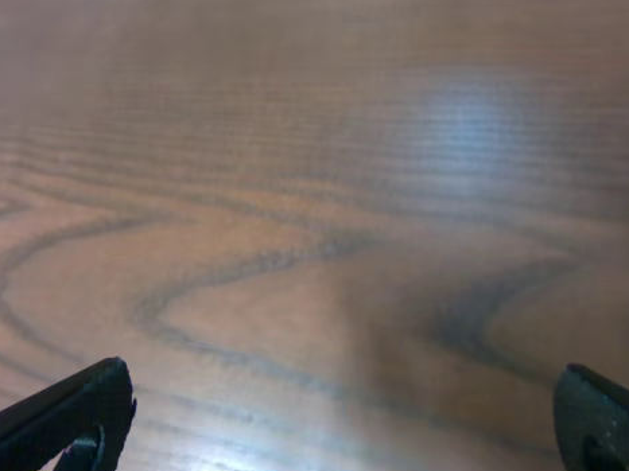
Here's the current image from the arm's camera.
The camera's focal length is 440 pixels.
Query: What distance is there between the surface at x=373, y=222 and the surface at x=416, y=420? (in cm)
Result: Approximately 8.1 centimetres.
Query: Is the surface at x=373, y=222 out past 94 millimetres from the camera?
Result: Yes
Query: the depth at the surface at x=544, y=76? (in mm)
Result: It's 192 millimetres away.
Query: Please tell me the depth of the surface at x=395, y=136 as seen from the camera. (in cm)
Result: Its depth is about 20.2 centimetres.
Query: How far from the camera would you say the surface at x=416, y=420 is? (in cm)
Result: The camera is 15.9 centimetres from the surface at x=416, y=420.
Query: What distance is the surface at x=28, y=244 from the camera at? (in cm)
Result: About 23.9 centimetres from the camera.
